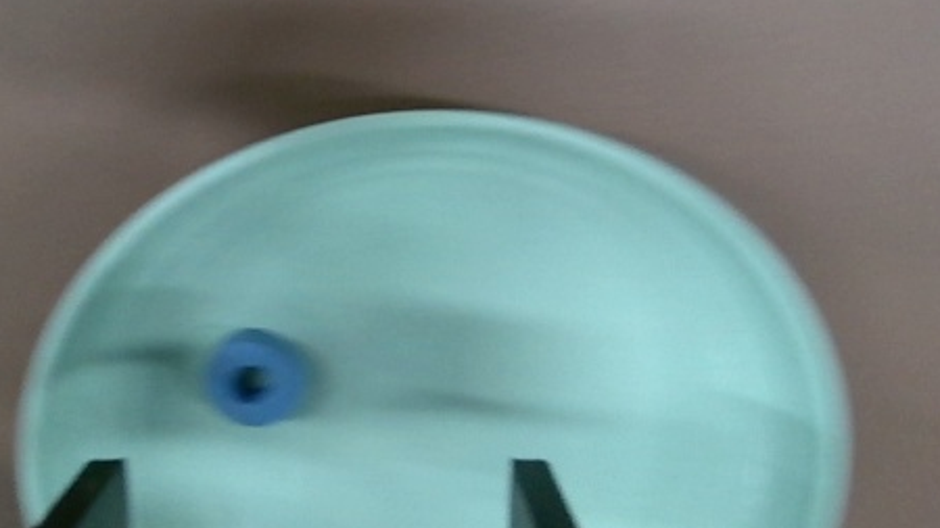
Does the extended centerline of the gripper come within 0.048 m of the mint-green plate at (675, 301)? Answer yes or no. no
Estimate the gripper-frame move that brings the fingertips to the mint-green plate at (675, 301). right 0.086 m, then up 0.030 m, then forward 0.039 m
